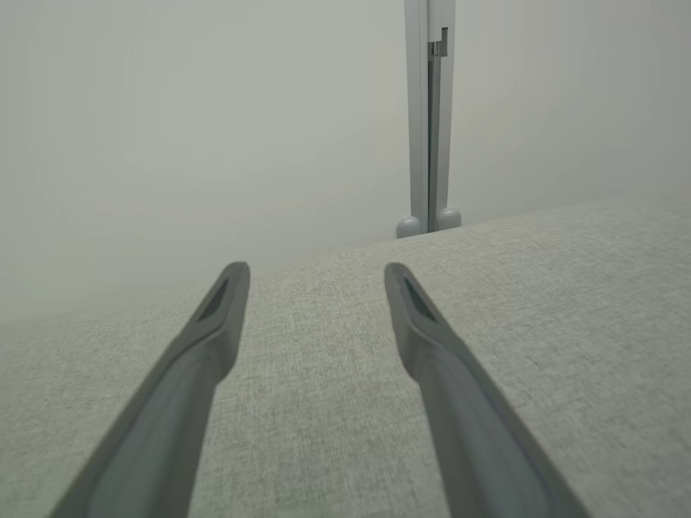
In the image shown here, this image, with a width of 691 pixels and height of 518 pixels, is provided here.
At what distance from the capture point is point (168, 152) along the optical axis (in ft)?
1.508

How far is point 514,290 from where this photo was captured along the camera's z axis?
0.653 ft

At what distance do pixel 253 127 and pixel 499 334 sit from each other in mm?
414

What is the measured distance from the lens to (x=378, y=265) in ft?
0.809

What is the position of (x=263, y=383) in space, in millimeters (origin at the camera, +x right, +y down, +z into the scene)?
(-38, 58, 162)

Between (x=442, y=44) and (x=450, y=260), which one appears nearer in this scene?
(x=450, y=260)

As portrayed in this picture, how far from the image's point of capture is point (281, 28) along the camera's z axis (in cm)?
41.6

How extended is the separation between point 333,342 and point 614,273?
161 mm

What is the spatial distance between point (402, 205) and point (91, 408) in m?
0.482

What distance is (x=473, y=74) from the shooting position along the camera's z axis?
48.9 cm

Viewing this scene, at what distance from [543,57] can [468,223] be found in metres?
0.261

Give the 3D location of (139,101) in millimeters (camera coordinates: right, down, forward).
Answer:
(-262, -202, 424)

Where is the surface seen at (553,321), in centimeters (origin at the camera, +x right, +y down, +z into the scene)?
(10.0, 3.0, 17.3)

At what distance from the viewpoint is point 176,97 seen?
0.430 metres

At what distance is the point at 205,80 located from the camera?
1.400 feet

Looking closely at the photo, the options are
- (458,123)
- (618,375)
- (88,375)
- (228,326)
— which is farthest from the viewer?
(458,123)

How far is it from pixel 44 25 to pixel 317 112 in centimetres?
33.7

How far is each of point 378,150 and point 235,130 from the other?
20.5cm

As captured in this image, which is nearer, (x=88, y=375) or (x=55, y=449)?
(x=55, y=449)

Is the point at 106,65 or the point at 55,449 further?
the point at 106,65

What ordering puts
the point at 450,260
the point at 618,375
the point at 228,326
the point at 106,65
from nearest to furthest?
the point at 228,326 < the point at 618,375 < the point at 450,260 < the point at 106,65

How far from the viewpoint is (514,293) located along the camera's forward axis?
195mm

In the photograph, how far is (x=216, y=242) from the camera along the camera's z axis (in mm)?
535
